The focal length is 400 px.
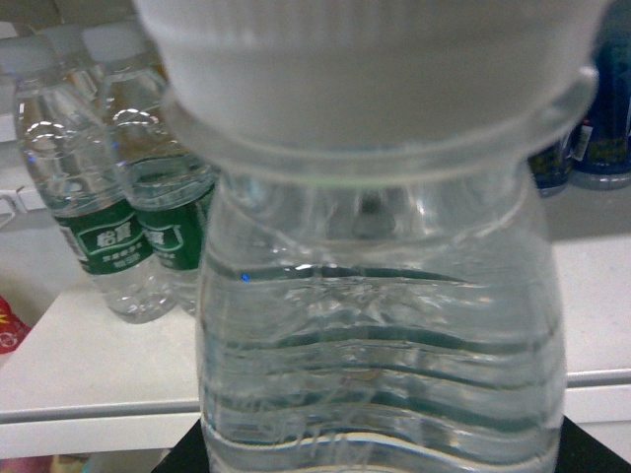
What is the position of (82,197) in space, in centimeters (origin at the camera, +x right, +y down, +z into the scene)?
(-16.9, -3.3, 27.6)

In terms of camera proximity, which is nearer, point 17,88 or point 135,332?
point 17,88

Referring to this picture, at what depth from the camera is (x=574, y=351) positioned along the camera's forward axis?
0.897ft

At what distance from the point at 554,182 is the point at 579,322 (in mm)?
187

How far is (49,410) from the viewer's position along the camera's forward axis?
291mm

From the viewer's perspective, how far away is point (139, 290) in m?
0.330

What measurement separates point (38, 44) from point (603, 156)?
0.512 m

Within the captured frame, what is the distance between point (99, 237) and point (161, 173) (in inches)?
3.07

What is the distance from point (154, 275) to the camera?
331mm

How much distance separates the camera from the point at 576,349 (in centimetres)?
27.4

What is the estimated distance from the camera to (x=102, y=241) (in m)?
0.293

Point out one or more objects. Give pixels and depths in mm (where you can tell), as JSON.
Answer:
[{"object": "water bottle", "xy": [380, 326]}, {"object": "white shelf", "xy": [90, 374], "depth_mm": 312}]

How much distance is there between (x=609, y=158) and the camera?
0.420 m

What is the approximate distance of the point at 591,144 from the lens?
1.378 ft

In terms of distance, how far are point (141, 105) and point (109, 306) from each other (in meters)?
0.185

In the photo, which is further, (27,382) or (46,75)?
(27,382)

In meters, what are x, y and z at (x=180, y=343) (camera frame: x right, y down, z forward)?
(-0.117, 0.082, 0.325)
